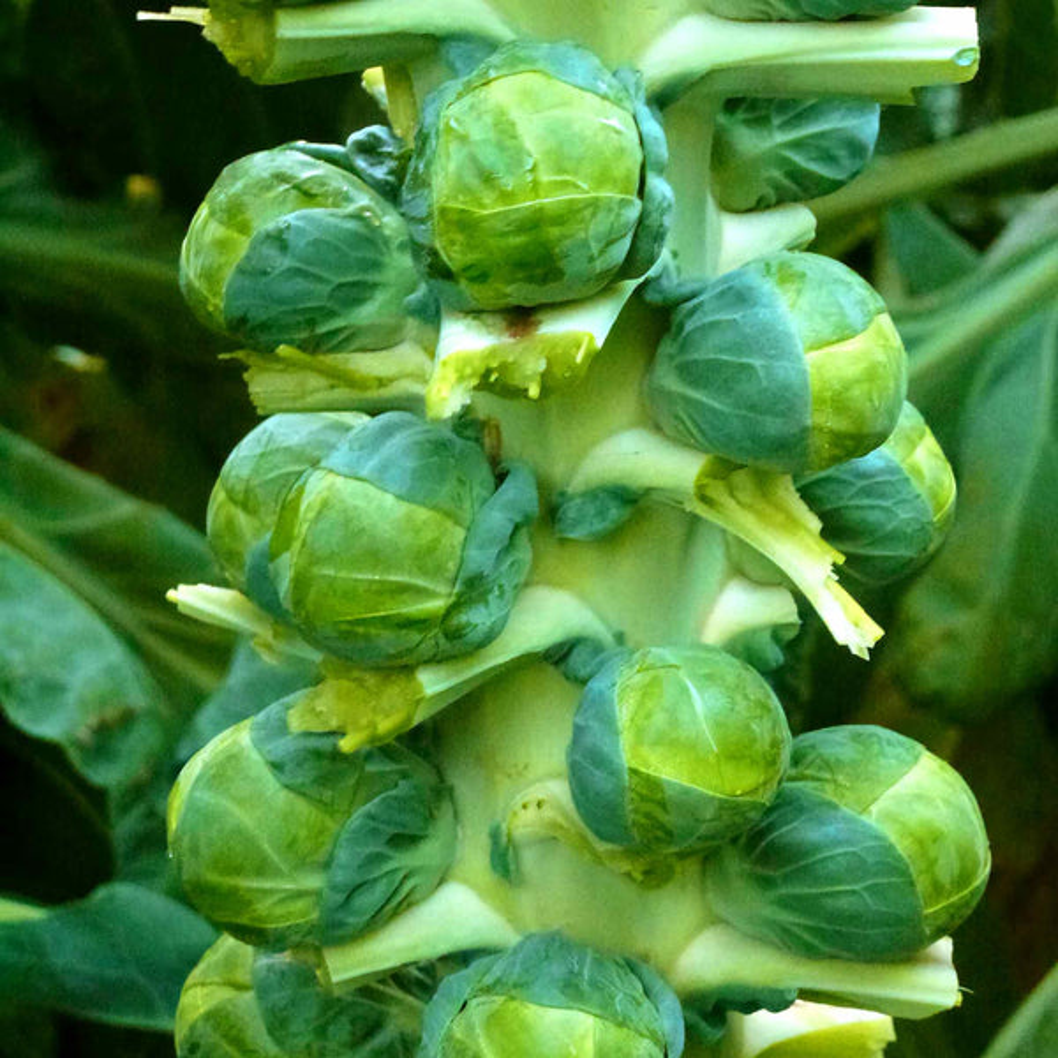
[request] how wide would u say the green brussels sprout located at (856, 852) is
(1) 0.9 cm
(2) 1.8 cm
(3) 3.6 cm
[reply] (3) 3.6 cm
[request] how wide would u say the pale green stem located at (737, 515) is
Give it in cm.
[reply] 0.9 cm.
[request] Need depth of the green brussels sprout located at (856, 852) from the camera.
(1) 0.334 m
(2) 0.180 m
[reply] (1) 0.334 m
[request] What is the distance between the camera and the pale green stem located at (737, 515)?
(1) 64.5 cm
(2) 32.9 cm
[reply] (2) 32.9 cm
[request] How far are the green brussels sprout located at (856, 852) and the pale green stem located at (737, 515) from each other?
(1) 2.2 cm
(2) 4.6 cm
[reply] (2) 4.6 cm
